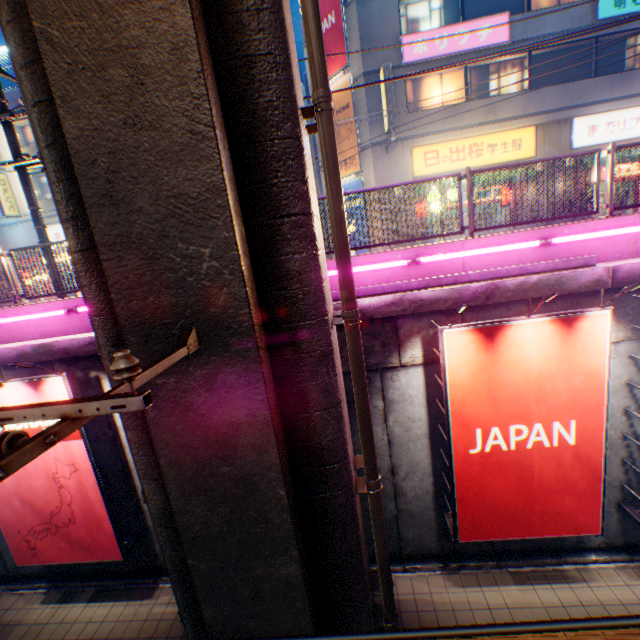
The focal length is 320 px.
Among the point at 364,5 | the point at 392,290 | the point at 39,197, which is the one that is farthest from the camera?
the point at 39,197

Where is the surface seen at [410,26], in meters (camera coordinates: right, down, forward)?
(4.15, -13.46, 14.67)

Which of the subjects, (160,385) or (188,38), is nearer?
(188,38)

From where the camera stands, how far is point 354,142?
15711mm

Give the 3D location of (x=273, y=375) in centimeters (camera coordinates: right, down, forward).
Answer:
(-58, 70, 401)

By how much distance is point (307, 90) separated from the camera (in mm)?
18875

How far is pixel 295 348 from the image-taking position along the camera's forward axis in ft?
12.8

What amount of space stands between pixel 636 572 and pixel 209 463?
8.87 meters

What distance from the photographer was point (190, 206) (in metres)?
3.25

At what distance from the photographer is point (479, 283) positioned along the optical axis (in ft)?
18.6

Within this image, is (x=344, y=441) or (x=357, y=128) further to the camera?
(x=357, y=128)

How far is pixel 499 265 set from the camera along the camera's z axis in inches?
238

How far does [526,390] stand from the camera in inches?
217

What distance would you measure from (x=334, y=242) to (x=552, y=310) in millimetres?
4499

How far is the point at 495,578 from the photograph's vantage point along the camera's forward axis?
6.79 meters

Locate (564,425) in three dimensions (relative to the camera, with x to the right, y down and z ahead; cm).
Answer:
(429, 185, 561)

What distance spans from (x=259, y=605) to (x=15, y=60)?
7234mm

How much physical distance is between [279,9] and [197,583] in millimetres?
6955

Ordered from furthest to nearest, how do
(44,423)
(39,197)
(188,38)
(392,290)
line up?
(39,197)
(44,423)
(392,290)
(188,38)

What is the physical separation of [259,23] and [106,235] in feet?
8.73

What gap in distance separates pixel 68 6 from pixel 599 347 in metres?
8.02

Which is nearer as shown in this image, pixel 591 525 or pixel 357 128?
pixel 591 525

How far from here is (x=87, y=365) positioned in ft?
22.2
